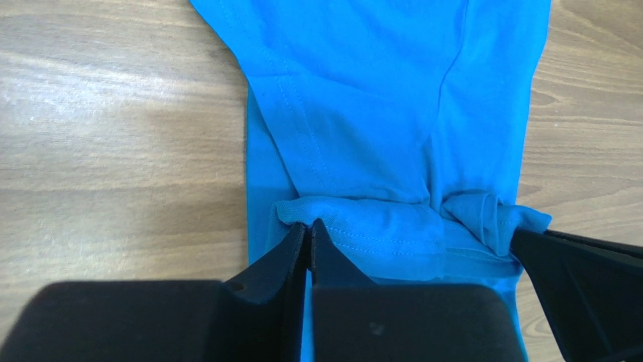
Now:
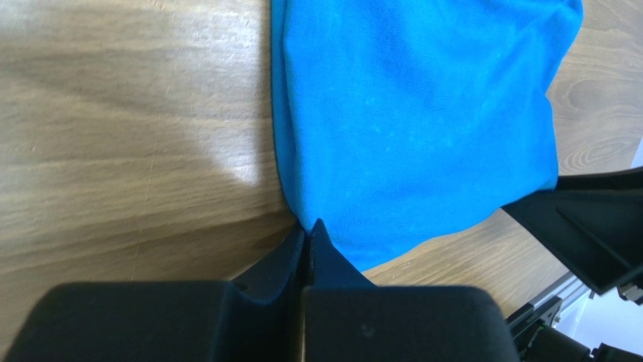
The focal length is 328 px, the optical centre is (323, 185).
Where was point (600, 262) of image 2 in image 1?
moved
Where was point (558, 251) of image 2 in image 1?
moved
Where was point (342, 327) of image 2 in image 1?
on the gripper
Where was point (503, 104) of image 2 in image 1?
hidden
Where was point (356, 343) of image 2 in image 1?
on the gripper
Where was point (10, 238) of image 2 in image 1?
out of view
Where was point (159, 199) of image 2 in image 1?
out of view
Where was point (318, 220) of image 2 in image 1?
on the gripper
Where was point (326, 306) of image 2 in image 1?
on the gripper
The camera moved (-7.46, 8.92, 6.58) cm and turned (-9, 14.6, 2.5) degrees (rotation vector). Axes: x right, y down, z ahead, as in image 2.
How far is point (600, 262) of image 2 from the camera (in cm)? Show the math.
In image 1: it moved, so can't triangulate
Estimated depth: about 20.2 cm
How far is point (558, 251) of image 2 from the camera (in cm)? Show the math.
In image 1: it moved, so can't triangulate
Estimated depth: about 21.6 cm
